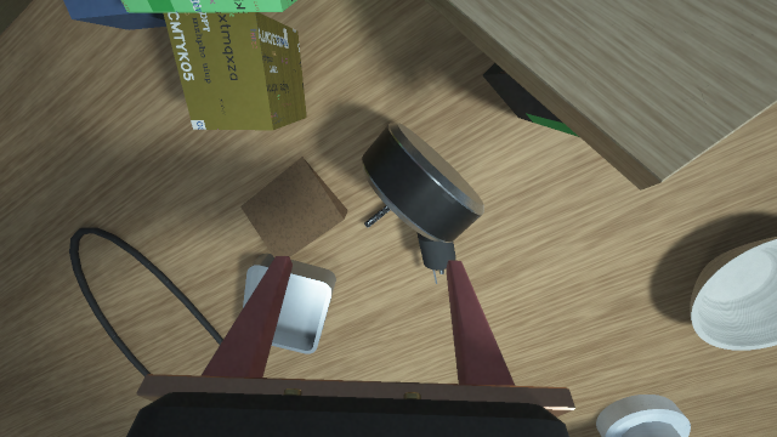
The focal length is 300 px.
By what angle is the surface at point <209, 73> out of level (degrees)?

0

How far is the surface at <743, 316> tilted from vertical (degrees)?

46

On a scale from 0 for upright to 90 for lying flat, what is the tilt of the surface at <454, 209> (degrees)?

71

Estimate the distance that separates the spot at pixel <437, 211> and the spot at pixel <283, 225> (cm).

14.9

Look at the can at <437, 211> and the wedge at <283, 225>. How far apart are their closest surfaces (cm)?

4.9

